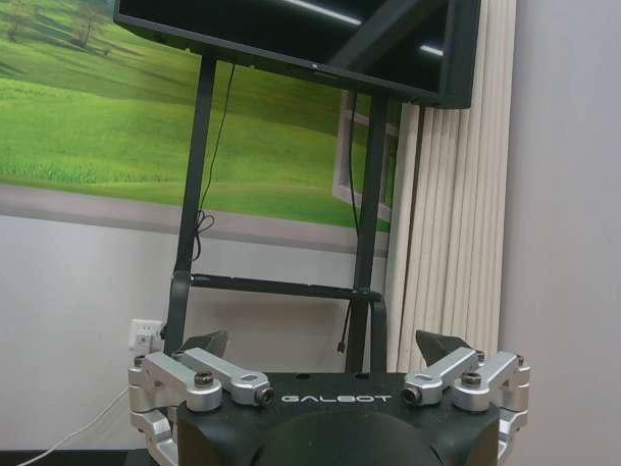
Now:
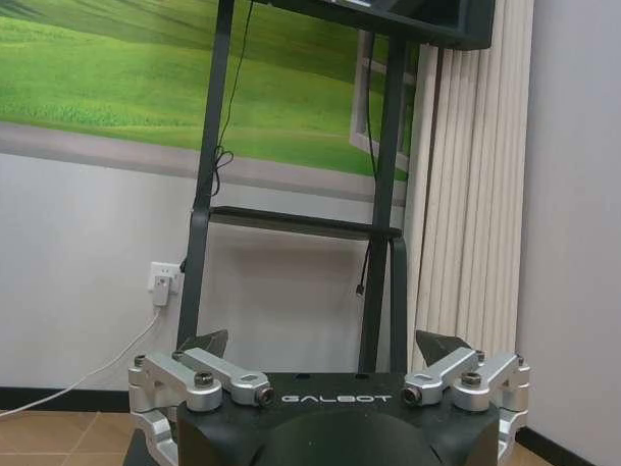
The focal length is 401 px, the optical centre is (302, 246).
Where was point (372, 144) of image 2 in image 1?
[354, 196]
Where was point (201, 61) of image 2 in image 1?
[183, 116]
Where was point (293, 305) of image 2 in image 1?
[275, 358]
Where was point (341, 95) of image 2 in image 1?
[324, 147]
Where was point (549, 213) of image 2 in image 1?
[527, 269]
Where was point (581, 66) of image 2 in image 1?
[557, 128]
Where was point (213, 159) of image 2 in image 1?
[194, 223]
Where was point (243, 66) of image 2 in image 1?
[226, 121]
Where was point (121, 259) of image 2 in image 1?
[102, 317]
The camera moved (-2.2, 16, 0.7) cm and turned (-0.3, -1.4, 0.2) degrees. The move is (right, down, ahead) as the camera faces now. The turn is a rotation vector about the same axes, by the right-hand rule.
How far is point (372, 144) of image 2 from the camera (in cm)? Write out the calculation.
Same point in image 1: (354, 196)
Lens distortion: small
Without the rotation = (354, 196) rotated by (0.3, 1.4, -0.2) degrees = (364, 193)
Shift in y = 193 - 144 = 49 px
Pixels from centre = 193 - 246 = -53 px
Depth = (focal length * move down - pixels from centre * move ahead) / shift = (401 * 16 - (-53) * 0.7) / 49 = (6416 - (-37.1)) / 49 = 6453.1 / 49 = 131.7 cm
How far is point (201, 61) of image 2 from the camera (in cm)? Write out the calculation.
Same point in image 1: (183, 116)
Lens distortion: small
Without the rotation = (183, 116) rotated by (0.3, 1.4, -0.2) degrees = (193, 115)
Shift in y = 115 - 61 = 54 px
Pixels from centre = 115 - 246 = -131 px
Depth = (focal length * move down - pixels from centre * move ahead) / shift = (401 * 16 - (-131) * 0.7) / 54 = (6416 - (-91.7)) / 54 = 6507.7 / 54 = 120.5 cm
